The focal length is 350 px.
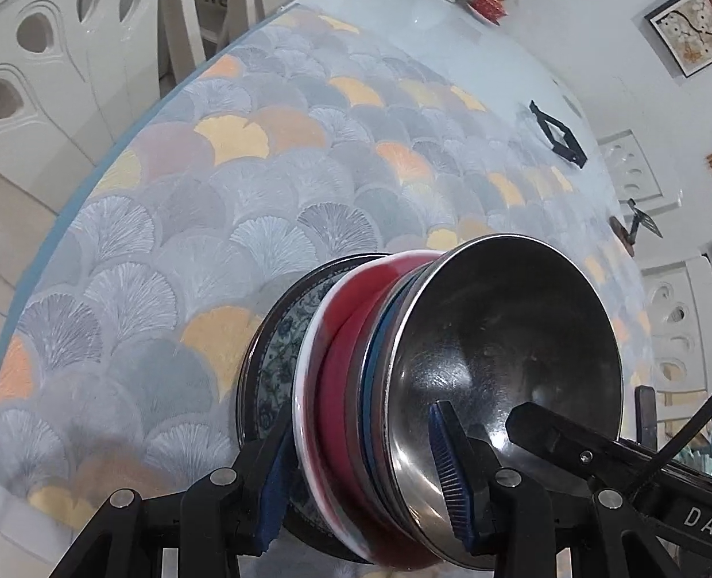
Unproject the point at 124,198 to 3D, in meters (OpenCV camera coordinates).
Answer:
(-0.136, -0.056, 0.172)

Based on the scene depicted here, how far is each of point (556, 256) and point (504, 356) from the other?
0.053m

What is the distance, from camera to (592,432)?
0.097 metres

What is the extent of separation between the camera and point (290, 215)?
221mm

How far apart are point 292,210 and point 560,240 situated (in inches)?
13.09

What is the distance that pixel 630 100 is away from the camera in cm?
79.4

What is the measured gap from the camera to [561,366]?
0.449 ft

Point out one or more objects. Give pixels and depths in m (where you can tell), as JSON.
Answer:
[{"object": "blue bowl", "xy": [370, 371], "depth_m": 0.098}, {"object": "steel bowl", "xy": [507, 361], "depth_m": 0.148}, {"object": "patterned dark-rimmed plate", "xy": [270, 361], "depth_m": 0.160}, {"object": "red bowl", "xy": [338, 389], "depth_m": 0.106}, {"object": "black folding stand", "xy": [556, 135]}, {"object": "fan-patterned cloth", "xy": [232, 212], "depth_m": 0.203}]

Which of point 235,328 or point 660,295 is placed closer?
point 235,328

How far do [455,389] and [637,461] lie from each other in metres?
0.086

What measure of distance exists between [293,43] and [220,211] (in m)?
0.223

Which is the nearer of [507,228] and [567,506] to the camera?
[567,506]

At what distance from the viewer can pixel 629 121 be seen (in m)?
0.766

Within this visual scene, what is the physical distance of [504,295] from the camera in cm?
14.1

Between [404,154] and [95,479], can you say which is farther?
[404,154]

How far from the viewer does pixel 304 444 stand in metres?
0.100

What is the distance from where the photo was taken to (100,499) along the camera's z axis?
116mm

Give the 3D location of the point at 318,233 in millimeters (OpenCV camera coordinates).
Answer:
(-24, -36, 225)
